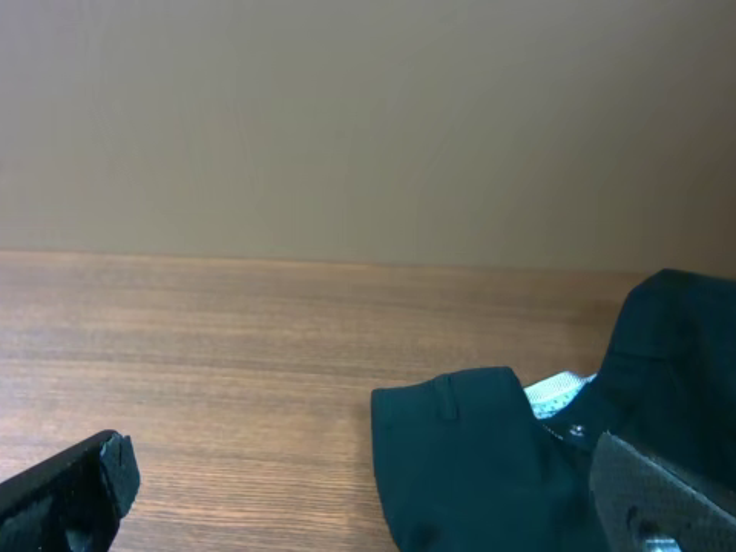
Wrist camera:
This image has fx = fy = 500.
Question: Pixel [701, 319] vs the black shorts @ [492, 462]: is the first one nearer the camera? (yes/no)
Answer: No.

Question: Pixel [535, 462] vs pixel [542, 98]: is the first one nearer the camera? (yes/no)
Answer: Yes.

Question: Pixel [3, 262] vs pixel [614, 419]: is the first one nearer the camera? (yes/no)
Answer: No.

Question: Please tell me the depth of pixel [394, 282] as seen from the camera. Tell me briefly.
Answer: About 23.1 inches from the camera.

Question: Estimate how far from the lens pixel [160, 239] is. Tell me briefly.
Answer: Roughly 24.6 inches from the viewpoint.

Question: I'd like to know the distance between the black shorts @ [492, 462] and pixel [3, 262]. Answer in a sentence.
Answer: I get 24.3 inches.

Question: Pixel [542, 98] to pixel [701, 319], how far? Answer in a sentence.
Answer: It's about 11.3 inches.

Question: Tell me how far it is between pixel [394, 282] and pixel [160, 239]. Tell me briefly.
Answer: 11.8 inches or so.

